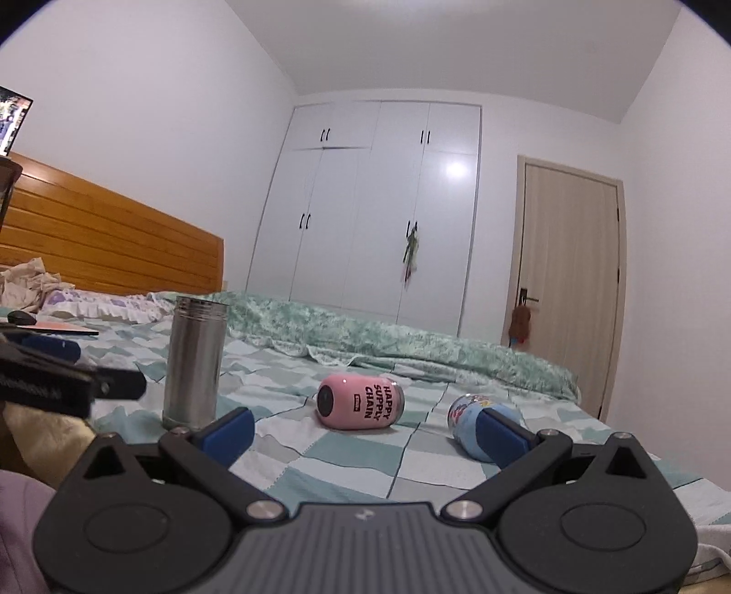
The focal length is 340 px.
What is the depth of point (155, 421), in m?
0.31
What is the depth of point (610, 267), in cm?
193.9
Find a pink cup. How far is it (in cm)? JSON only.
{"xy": [351, 400], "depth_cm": 44.2}
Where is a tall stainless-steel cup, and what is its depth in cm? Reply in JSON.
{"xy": [199, 320], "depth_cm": 30.7}
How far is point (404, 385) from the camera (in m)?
0.91
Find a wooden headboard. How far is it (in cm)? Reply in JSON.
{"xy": [105, 242], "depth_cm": 124.4}
